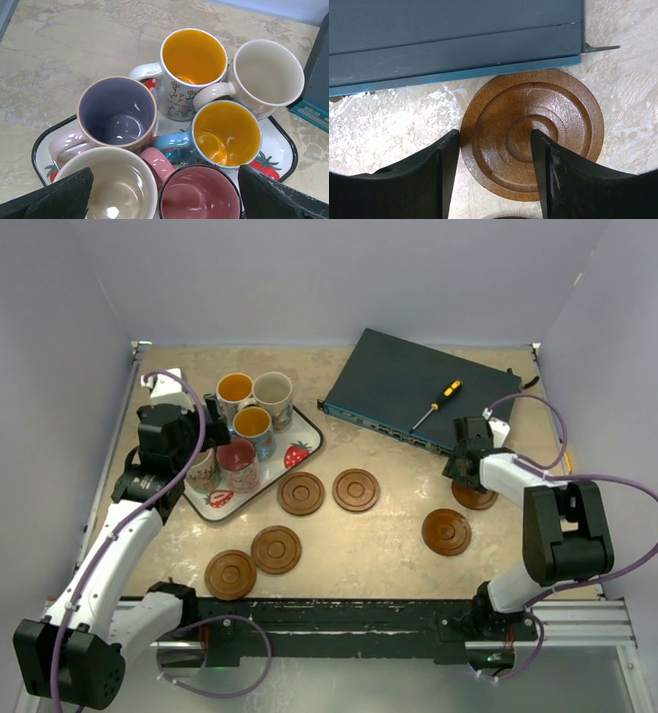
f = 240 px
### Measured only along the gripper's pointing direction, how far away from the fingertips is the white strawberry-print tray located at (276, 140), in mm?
180 mm

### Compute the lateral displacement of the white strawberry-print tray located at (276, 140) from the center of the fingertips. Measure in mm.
right 175 mm

